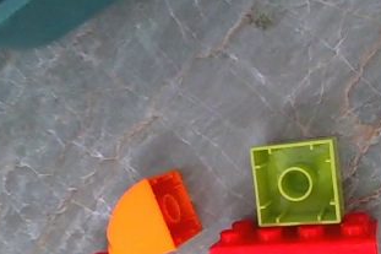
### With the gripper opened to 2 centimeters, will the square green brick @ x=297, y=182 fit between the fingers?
No.

